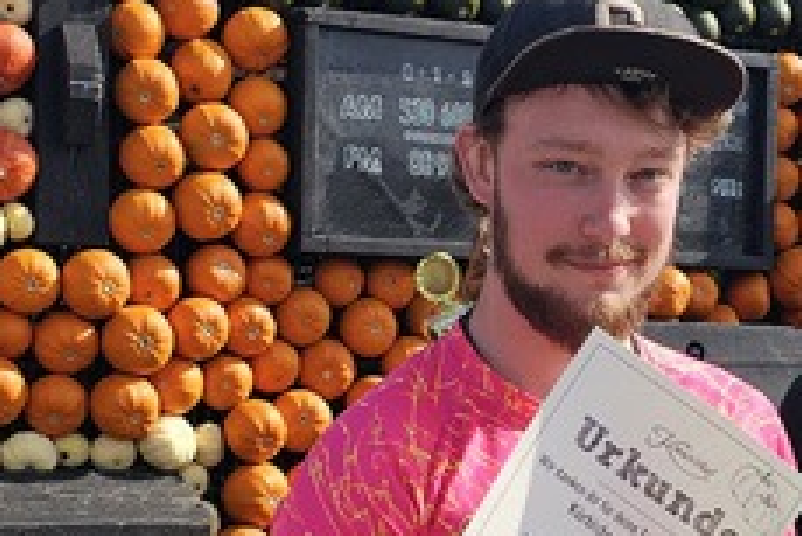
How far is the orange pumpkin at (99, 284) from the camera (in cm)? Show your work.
Opposite edges: (95, 248), (95, 320)
Physical span ≈ 12.2 cm
Span in pixels = 320 − 248 = 72 px
Focal length ≈ 2380 px
Distance from the camera = focal length × physical span ÷ span in pixels = 2380 × 12.2 ÷ 72 = 403.3 cm
